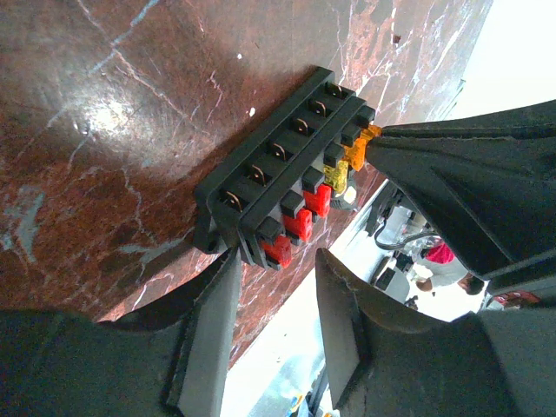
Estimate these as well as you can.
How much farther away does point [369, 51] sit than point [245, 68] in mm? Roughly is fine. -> 85 millimetres.
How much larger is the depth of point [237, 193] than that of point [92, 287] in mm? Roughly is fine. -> 22 millimetres.
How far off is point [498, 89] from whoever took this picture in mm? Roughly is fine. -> 611 millimetres.
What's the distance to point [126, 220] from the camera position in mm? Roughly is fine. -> 109 millimetres.
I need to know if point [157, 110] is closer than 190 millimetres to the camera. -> Yes.
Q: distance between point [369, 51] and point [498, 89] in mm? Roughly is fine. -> 543 millimetres.
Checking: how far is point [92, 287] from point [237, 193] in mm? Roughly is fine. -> 59 millimetres.
